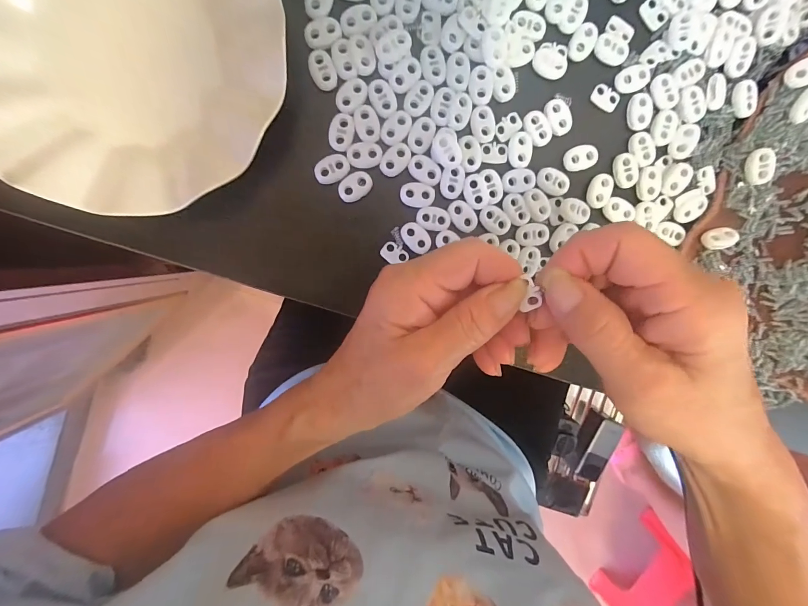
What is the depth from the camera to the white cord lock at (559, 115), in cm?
23.0
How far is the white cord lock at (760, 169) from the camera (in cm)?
23.4
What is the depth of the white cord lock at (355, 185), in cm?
22.5
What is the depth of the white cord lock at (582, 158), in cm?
23.5
